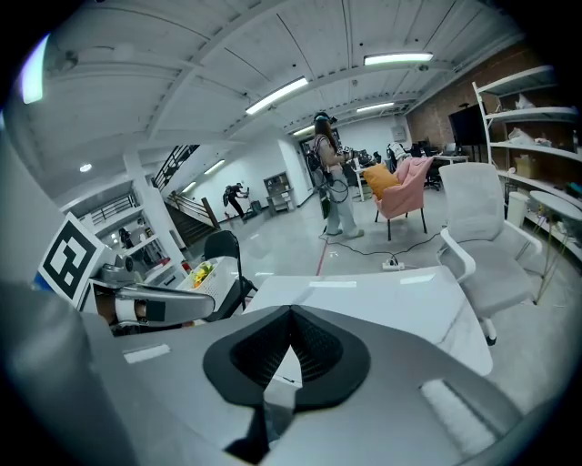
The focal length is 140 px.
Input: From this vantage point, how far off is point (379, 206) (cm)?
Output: about 149.1 cm
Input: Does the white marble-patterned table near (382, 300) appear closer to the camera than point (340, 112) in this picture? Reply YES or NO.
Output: YES
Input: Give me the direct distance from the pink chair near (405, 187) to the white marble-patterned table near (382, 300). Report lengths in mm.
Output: about 1304 mm
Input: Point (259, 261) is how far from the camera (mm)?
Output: about 2060 mm
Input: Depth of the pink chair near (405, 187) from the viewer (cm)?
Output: about 113.1 cm
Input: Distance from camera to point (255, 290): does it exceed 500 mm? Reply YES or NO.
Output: YES
